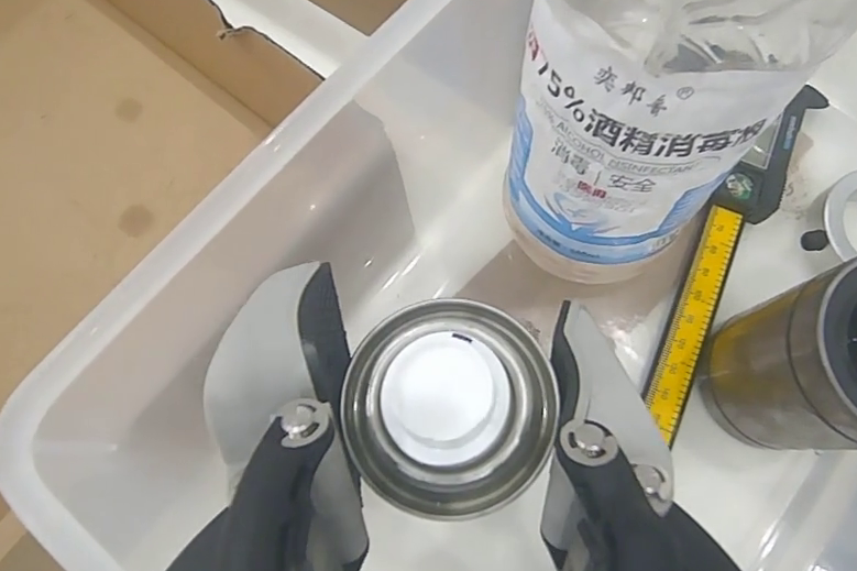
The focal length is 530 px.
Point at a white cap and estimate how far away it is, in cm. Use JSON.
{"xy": [445, 394], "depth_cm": 10.1}
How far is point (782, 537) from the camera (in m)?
0.182
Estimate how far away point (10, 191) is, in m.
0.230
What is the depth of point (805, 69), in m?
0.096
